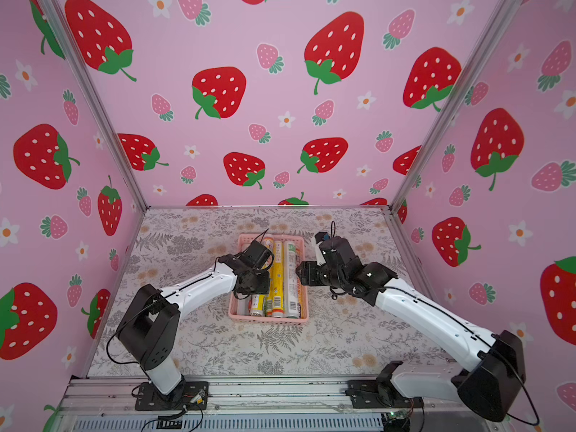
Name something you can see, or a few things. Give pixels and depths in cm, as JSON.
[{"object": "aluminium base rail frame", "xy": [321, 404], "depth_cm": 74.2}]
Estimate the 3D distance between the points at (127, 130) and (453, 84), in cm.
113.9
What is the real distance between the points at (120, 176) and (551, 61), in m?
1.329
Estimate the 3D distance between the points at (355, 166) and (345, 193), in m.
0.153
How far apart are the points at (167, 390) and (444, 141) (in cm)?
119.9
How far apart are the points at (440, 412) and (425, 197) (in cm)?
72.5
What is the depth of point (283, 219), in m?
1.197
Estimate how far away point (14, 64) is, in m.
0.612
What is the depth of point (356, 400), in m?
0.742
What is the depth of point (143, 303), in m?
0.469
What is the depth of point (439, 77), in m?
0.837
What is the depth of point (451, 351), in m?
0.448
